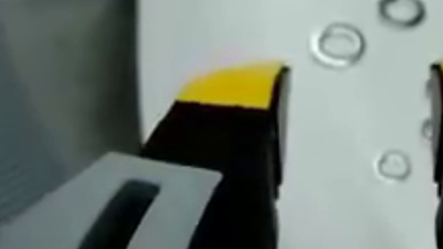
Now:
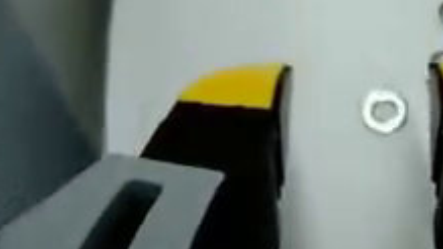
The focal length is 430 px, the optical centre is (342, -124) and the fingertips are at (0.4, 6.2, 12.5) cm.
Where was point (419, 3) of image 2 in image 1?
[406, 82]
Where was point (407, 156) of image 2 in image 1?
[405, 198]
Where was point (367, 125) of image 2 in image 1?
[372, 177]
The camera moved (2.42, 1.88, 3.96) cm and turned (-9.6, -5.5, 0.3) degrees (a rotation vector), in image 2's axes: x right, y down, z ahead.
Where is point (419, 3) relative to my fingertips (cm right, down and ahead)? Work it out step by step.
Match in image 1: (406, 82)
Lens distortion: too large to triangulate
Depth ≈ 20.3 cm
Right of the camera ≈ 3.8 cm
Down from the camera ≈ 6.2 cm
From the fingertips = (right, down, depth) − fingertips = (3.8, 6.2, 20.3) − (0.4, 6.2, 12.5) = (3.4, 0.0, 7.8) cm
Between the fingers? no
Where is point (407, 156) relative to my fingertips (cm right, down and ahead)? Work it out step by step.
Match in image 1: (405, 198)
Lens distortion: too large to triangulate
Depth ≈ 13.8 cm
Right of the camera ≈ 2.5 cm
Down from the camera ≈ 10.8 cm
From the fingertips = (right, down, depth) − fingertips = (2.5, 10.8, 13.8) − (0.4, 6.2, 12.5) = (2.1, 4.6, 1.3) cm
Between the fingers? no
